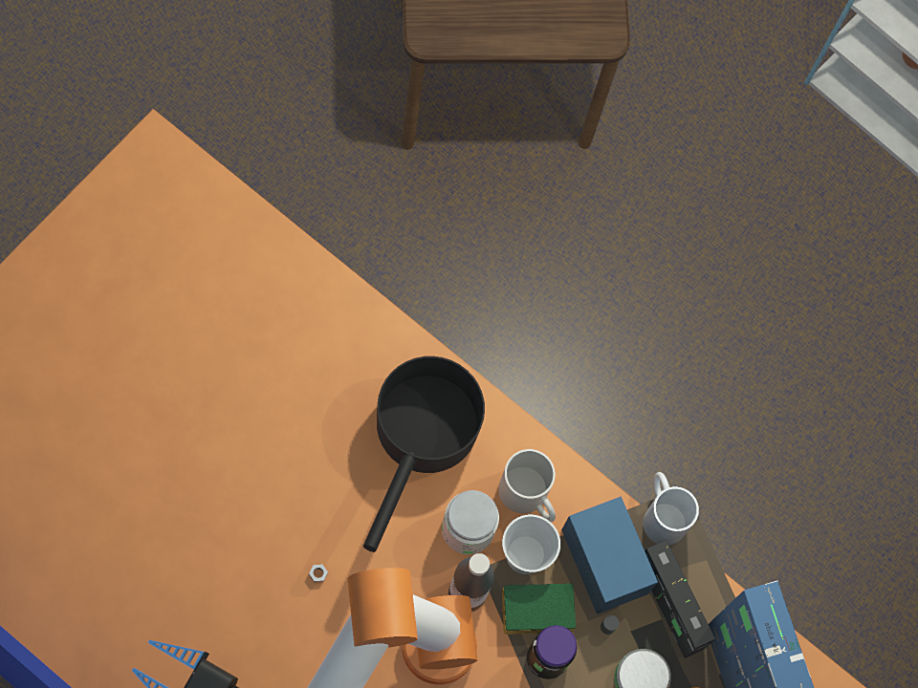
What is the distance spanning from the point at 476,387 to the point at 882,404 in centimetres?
134.4

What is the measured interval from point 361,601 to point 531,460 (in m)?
0.55

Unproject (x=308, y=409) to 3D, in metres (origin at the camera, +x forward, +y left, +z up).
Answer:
(3.371, 0.243, -0.105)

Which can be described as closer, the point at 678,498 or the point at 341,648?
the point at 341,648

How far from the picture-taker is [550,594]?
10.718 feet

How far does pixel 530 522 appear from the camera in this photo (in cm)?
327.7

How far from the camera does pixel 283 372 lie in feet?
11.11

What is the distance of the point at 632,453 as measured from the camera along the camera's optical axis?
427.9cm

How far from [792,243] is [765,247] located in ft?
0.19

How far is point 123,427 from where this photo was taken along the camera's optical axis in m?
3.34

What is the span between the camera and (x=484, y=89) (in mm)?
4504

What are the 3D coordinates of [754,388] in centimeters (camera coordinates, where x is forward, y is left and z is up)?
(434.2, -61.2, -9.2)

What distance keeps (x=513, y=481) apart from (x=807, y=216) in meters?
1.38

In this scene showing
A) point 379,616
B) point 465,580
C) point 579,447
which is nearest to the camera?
point 379,616

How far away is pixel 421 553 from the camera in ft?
10.87

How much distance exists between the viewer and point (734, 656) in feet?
10.41

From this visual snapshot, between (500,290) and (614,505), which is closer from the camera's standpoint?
(614,505)
